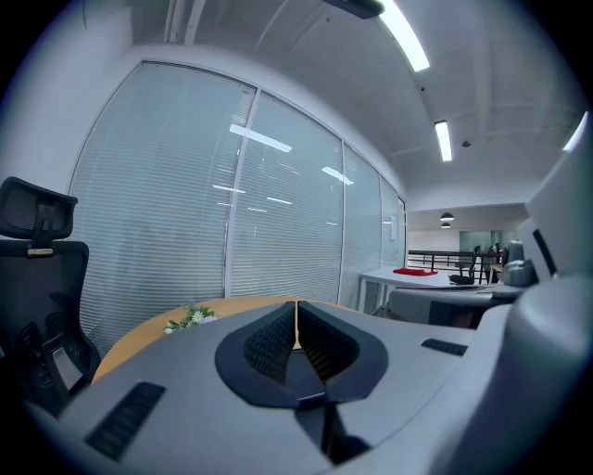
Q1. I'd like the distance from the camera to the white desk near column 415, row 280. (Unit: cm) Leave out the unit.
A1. 111.8

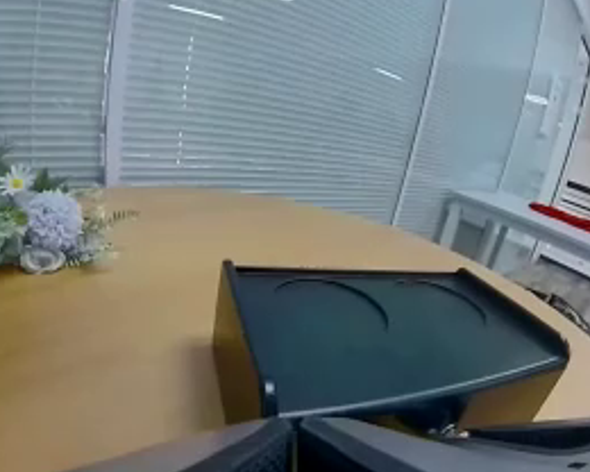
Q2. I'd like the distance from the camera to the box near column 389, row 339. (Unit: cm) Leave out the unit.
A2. 19.5

